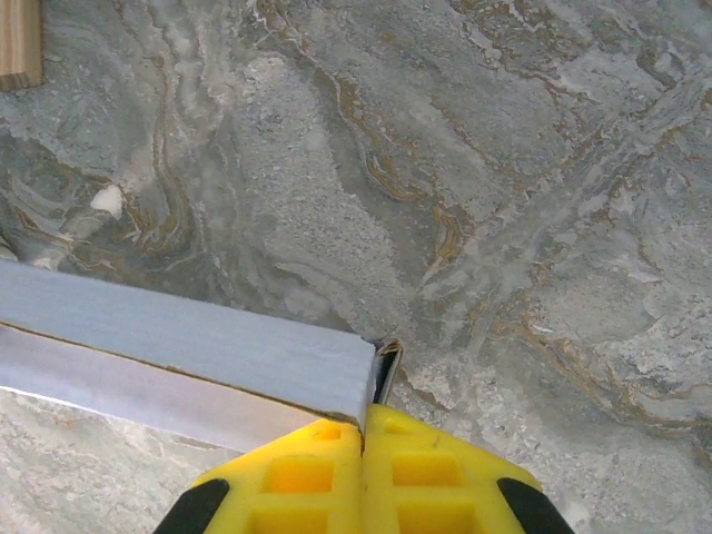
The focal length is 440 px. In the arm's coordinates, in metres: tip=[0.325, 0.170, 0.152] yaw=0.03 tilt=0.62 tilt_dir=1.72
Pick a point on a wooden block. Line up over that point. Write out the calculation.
Wooden block: at (18, 63)
Spot straight below the gripper: (384, 379)
Error right in the image ≈ -0.211 m
Error up in the image ≈ 0.186 m
Image right, in the arm's axes = (cos(yaw), sin(yaw)) = (cos(0.03), sin(0.03)) = (1.000, 0.030)
Image up, in the arm's axes = (-sin(yaw), cos(yaw)) = (-0.030, 1.000)
Move = error right · image right + error up · image up = -0.211 · (1.000, 0.030) + 0.186 · (-0.030, 1.000) = (-0.217, 0.180) m
Goal = tip + move = (0.325, 0.170) + (-0.217, 0.180) = (0.108, 0.350) m
Length of the move = √((-0.217)² + 0.180²) = 0.282 m
Lined up to begin with (within 0.02 m)? 0.282 ≥ 0.02, so no
